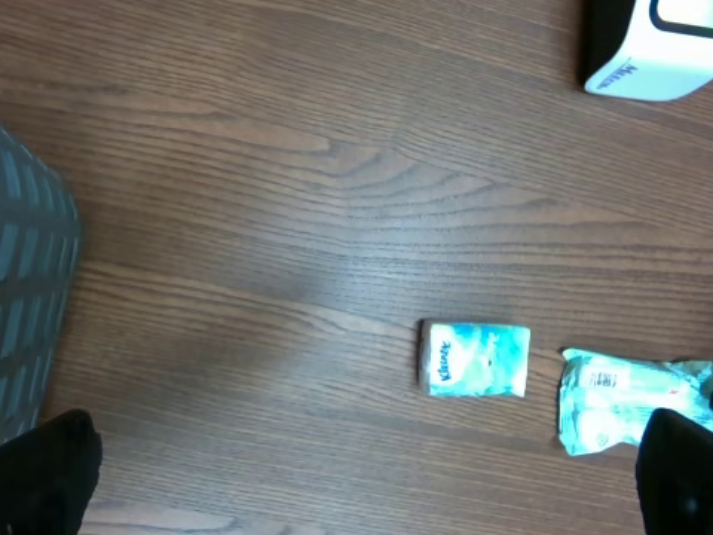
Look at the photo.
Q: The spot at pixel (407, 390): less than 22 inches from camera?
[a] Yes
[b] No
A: a
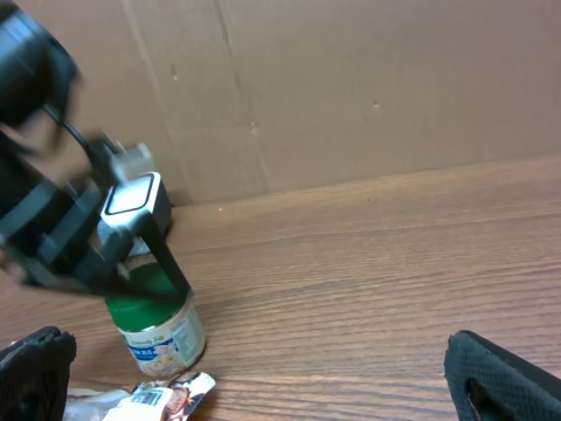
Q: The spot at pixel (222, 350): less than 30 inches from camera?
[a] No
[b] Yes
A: b
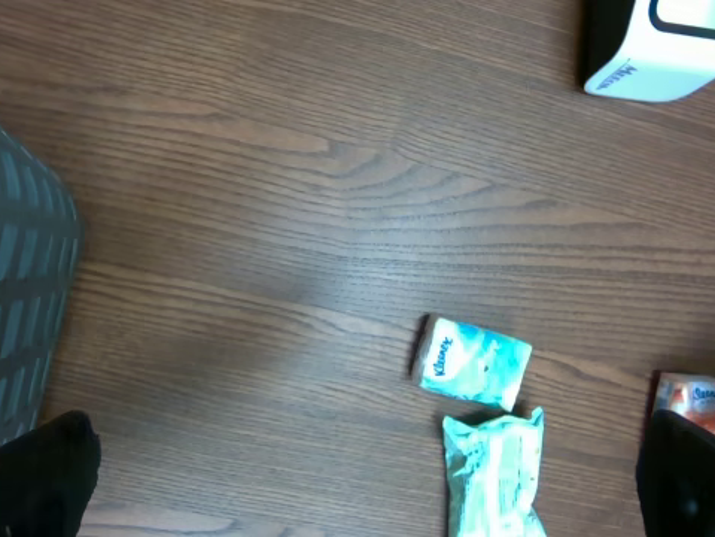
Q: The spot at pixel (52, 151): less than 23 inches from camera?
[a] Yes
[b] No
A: a
